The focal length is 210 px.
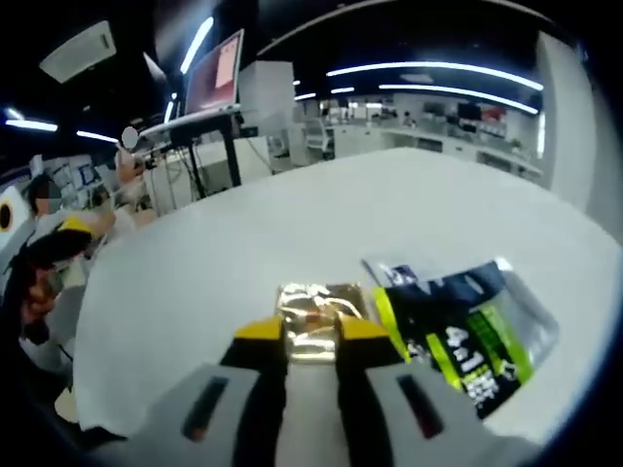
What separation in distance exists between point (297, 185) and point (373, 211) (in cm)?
17.5

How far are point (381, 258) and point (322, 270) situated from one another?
5.9 cm

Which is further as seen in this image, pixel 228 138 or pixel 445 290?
pixel 228 138

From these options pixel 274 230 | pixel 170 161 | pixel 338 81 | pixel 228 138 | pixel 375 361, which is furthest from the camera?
pixel 338 81

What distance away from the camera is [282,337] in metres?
0.096

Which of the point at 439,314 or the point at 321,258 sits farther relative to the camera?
the point at 321,258

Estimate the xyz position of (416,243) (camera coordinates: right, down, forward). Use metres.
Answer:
(0.116, 0.015, 0.203)

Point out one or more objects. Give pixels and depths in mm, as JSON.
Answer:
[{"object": "dark green sachet", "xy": [465, 330], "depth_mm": 95}]

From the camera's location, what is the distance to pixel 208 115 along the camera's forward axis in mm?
374

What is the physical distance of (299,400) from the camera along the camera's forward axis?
0.279 feet

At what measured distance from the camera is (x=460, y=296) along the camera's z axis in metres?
0.123

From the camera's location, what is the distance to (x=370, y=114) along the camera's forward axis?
4.267m

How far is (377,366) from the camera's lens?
0.066m

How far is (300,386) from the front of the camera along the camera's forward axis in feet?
0.305

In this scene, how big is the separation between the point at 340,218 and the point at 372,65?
5119 millimetres

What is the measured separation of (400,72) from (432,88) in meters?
0.840

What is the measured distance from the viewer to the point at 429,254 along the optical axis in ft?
0.605

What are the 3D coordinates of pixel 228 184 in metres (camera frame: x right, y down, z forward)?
(-0.777, -0.436, 1.788)
